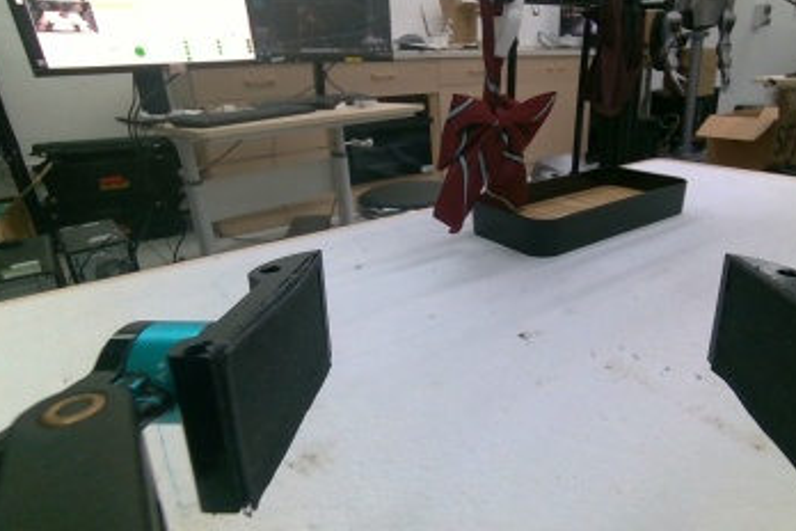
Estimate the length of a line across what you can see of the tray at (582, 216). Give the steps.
Real span ≈ 19.8 cm
Edge pixels: (475, 233), (684, 189)
Apparent span = sqrt((684 - 475)^2 + (233 - 189)^2) = 214 px
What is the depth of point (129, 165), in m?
2.273
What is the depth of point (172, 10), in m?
1.425
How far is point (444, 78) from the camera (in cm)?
290.2
